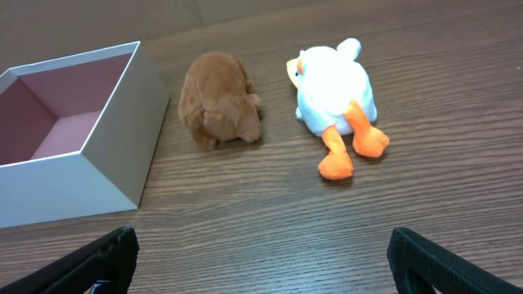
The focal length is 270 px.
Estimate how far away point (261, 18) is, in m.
0.538
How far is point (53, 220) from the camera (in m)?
0.283
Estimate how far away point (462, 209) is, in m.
0.213
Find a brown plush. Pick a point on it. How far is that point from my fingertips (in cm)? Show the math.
Where the fingertips would meet: pixel (258, 243), depth: about 9.5 cm
Brown plush: pixel (221, 101), depth: about 26.3 cm
Forward = object depth - fingertip depth = 26.3 - 9.5 = 16.8 cm
Right of the fingertips: about -3.8 cm
Down from the fingertips: about -7.9 cm
Total distance = sqrt(forward^2 + right^2 + down^2) = sqrt(16.8^2 + (-3.8)^2 + (-7.9)^2) = 18.9 cm
